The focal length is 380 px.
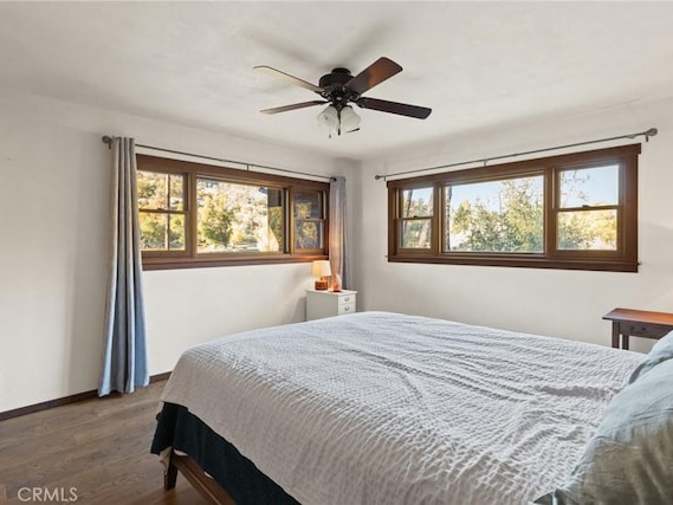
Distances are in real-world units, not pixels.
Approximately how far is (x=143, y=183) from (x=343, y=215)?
235 cm

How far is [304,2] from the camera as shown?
176 centimetres

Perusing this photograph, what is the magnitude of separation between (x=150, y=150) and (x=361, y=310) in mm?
3160

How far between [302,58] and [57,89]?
1916 millimetres

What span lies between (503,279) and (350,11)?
9.68 ft

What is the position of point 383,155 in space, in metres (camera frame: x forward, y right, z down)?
(4.82, 0.61, -1.25)

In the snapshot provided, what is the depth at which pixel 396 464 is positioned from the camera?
1.00 metres

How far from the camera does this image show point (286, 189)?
15.2 feet

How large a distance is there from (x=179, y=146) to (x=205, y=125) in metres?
0.32

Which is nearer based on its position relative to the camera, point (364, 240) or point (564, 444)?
point (564, 444)

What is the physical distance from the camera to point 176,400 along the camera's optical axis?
1.85m

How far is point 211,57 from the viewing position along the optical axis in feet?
7.41

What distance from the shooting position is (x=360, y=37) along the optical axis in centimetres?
203

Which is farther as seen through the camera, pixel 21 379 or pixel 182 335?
pixel 182 335

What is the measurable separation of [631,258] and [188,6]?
11.8 feet

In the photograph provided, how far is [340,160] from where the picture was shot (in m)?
5.05

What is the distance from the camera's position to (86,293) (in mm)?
3168

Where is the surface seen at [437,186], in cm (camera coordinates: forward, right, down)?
(442, 119, -78)

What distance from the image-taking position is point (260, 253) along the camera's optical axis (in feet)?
14.4

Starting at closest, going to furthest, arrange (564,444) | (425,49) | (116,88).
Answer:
(564,444) < (425,49) < (116,88)

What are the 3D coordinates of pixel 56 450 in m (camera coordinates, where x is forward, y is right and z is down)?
(2.36, -1.75, 1.23)

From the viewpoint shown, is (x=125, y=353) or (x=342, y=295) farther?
(x=342, y=295)

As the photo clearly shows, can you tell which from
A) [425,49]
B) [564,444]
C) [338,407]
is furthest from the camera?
[425,49]
